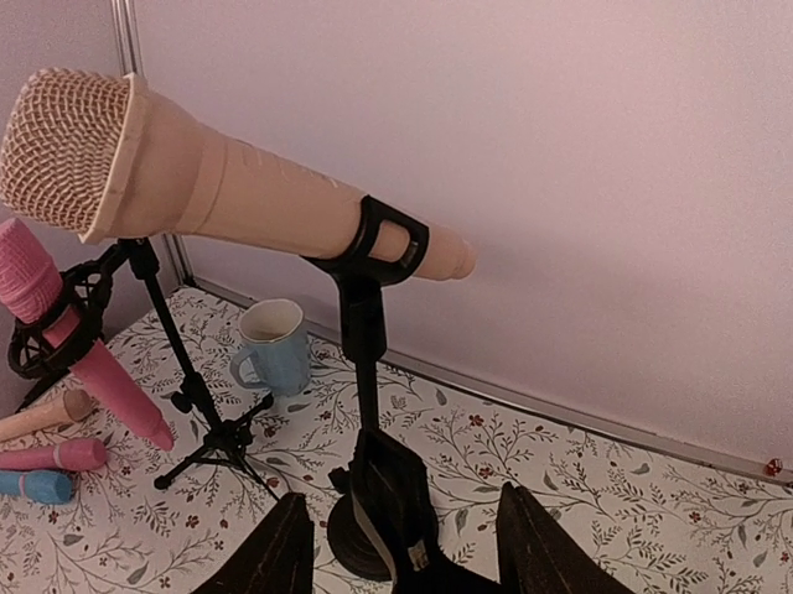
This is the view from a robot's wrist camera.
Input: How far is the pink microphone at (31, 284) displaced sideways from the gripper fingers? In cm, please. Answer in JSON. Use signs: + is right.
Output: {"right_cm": -22.0}
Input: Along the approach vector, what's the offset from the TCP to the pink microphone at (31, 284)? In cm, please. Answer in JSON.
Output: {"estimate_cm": 11.0}
